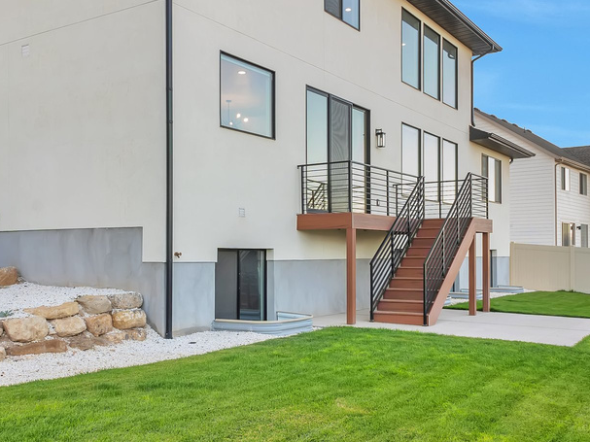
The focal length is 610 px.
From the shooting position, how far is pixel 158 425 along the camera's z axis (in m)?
4.67

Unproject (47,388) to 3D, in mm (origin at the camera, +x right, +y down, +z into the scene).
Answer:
(-2433, 1645, 5963)

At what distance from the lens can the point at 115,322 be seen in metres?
9.12

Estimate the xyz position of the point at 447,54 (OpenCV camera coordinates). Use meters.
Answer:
(4.65, -5.03, 18.94)

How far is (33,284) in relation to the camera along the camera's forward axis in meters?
11.0

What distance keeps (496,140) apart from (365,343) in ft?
45.5

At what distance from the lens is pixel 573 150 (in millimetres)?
36710

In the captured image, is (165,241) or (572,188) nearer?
(165,241)

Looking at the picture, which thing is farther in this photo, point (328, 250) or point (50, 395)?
point (328, 250)

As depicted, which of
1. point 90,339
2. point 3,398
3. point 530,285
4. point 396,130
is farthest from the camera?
point 530,285

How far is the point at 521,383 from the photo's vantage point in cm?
657

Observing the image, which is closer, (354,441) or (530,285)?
(354,441)

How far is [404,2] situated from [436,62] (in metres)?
2.42

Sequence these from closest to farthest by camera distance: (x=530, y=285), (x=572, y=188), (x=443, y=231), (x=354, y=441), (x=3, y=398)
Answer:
(x=354, y=441) < (x=3, y=398) < (x=443, y=231) < (x=530, y=285) < (x=572, y=188)

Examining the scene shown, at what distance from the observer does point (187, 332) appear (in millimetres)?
9795

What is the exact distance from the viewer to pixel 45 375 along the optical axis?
672 centimetres

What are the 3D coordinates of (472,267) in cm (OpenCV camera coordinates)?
(399, 106, 1370)

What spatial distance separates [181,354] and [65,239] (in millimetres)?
3748

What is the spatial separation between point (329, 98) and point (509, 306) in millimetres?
7162

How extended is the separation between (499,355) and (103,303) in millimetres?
5693

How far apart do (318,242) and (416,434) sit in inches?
326

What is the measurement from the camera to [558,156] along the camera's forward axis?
96.0 feet

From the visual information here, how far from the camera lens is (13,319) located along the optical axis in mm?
7914
